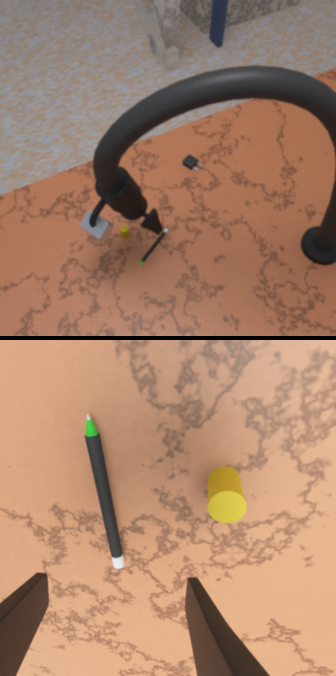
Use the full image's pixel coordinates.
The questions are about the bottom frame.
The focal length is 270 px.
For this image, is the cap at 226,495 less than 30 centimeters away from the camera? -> yes
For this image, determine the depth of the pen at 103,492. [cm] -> 17
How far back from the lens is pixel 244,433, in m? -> 0.15
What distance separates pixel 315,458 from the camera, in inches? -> 6
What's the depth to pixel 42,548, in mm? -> 209
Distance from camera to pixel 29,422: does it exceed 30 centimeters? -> no
